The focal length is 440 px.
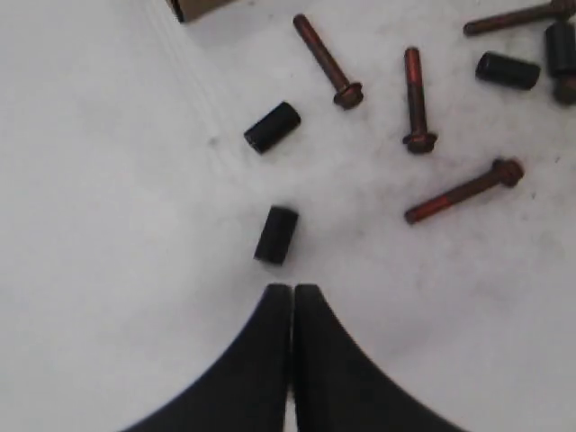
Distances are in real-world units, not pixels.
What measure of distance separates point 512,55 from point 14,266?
369 mm

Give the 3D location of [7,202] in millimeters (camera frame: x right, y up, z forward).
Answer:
(-179, -4, 286)

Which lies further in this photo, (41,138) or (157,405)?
(41,138)

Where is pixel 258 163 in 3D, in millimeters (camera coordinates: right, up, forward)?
(-20, 23, 299)

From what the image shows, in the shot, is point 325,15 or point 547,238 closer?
point 547,238

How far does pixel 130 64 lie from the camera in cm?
32.3

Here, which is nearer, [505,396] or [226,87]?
[505,396]

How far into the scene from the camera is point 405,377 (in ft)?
0.853

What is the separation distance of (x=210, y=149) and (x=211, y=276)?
8.6 centimetres

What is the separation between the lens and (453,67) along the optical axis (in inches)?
12.95

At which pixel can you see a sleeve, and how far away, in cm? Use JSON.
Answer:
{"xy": [276, 234], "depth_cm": 27.1}

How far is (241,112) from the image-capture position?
0.312 meters

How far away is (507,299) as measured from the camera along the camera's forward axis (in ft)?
0.902

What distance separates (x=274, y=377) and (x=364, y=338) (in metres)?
0.205

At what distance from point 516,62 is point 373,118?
109 millimetres

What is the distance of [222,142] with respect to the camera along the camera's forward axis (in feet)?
0.997

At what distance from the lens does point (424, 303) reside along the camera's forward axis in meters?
0.273

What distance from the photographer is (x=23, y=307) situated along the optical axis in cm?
26.7
